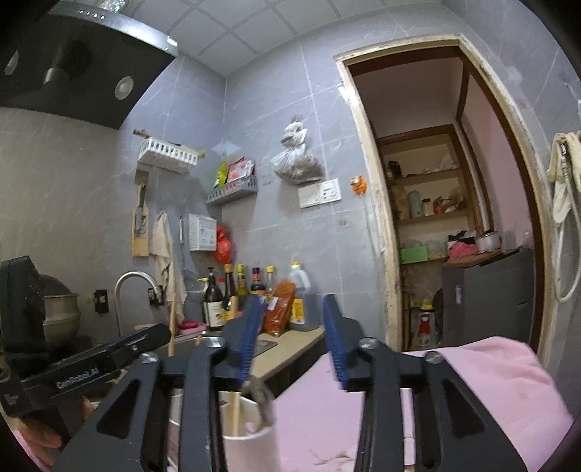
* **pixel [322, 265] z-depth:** 84 centimeters
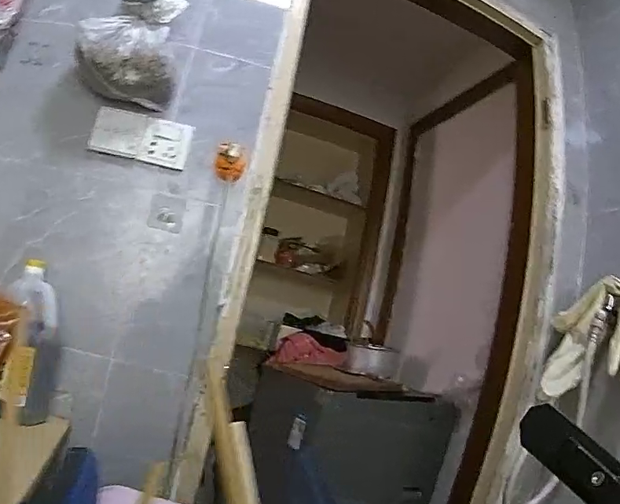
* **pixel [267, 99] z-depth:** 89 centimeters
